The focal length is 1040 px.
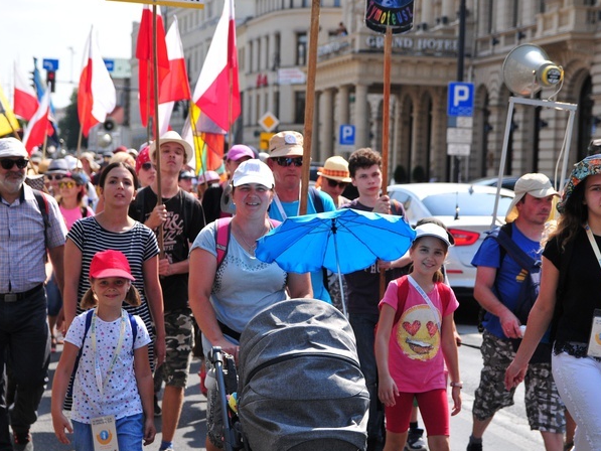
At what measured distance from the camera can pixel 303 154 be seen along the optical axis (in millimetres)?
5597

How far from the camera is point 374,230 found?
504 cm

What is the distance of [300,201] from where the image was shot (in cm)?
570

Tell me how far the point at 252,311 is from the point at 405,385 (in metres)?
0.95

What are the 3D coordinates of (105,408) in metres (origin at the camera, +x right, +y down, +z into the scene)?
(-0.94, 0.88, 4.99)

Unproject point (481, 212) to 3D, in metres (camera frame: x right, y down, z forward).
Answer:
(2.18, -0.15, 12.50)

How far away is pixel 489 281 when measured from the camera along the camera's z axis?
6.09 m

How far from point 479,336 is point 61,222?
6537 mm

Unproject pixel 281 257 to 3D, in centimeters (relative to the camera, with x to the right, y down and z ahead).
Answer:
(-9, 15, 496)

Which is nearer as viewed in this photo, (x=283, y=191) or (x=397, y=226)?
(x=397, y=226)

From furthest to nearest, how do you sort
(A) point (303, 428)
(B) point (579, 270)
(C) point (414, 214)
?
(C) point (414, 214)
(B) point (579, 270)
(A) point (303, 428)

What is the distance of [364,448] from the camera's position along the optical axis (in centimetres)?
389

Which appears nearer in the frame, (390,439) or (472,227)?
(390,439)

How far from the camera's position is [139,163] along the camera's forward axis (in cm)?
819

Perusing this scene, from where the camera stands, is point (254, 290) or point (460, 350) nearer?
point (254, 290)

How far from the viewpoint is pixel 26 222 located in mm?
6090

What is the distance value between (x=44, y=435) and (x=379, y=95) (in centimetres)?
4686

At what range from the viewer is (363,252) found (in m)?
5.17

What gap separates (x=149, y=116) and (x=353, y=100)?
47.6 m

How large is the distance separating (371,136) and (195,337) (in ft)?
165

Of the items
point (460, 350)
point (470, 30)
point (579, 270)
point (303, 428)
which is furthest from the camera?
point (470, 30)

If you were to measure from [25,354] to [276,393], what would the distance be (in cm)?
274

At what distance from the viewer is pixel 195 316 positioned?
4.97 meters
